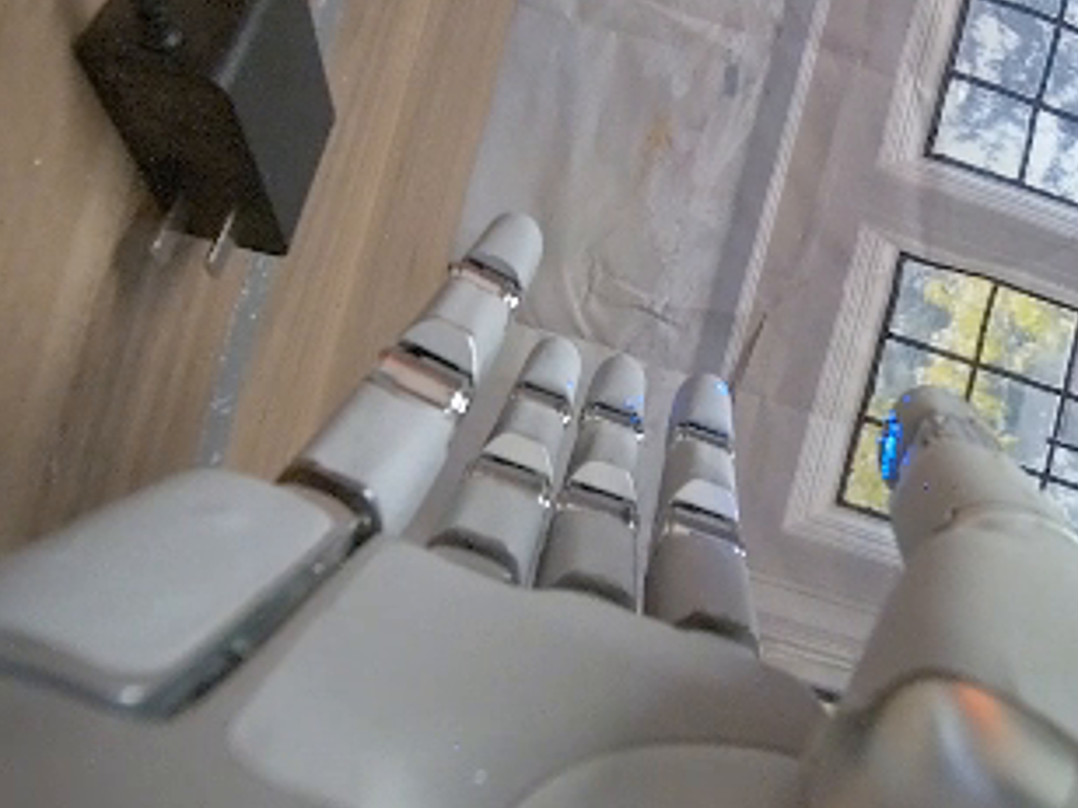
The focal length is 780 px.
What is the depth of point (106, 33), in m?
0.154
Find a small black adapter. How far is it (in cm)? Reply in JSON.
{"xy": [204, 68], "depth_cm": 15.5}
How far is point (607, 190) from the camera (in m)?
0.523
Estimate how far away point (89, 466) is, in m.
0.190
